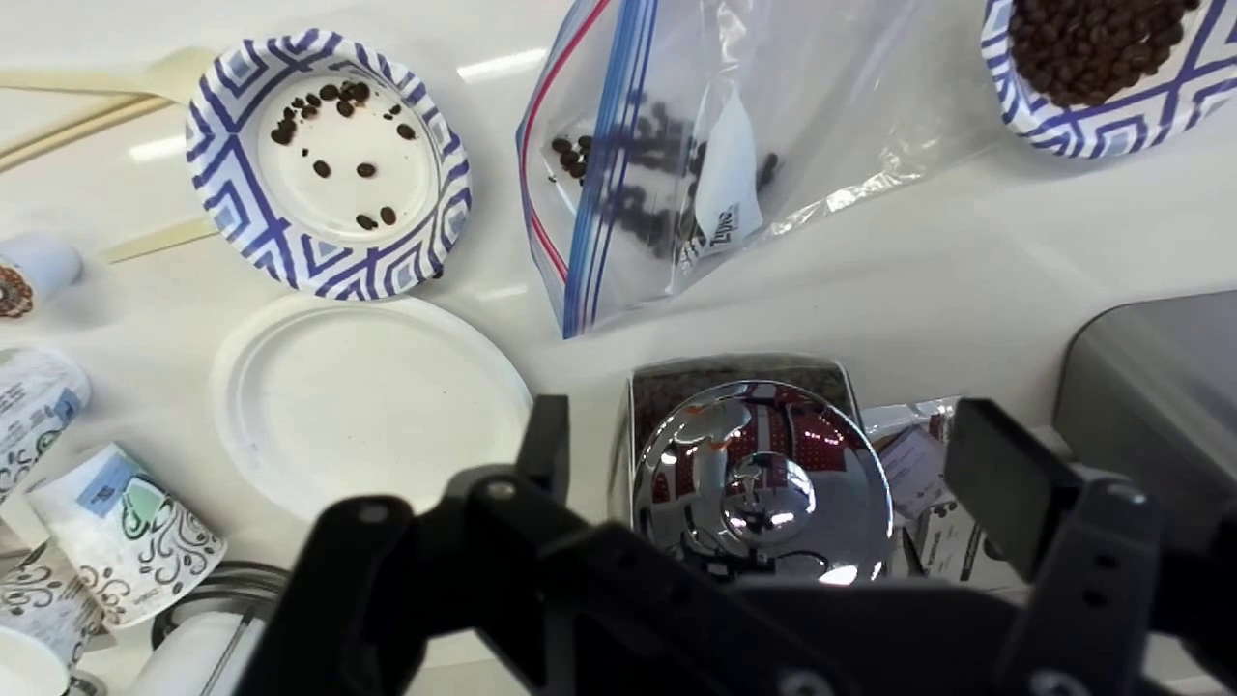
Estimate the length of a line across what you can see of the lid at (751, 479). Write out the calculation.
Actual span ≈ 12.6 cm
Edges: (636, 474), (887, 486)
Apparent span = √((887 − 636)² + (486 − 474)²) = 251 px
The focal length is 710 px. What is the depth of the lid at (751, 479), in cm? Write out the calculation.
Distance from the camera = focal length × actual span ÷ apparent span = 710 × 12.6 ÷ 251 = 35.6 cm
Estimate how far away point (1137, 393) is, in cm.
41.8
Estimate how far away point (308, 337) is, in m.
0.478
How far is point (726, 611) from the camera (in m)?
0.081
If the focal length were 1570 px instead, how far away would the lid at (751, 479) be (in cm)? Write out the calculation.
Distance from the camera = focal length × actual span ÷ apparent span = 1570 × 12.6 ÷ 251 = 78.8 cm
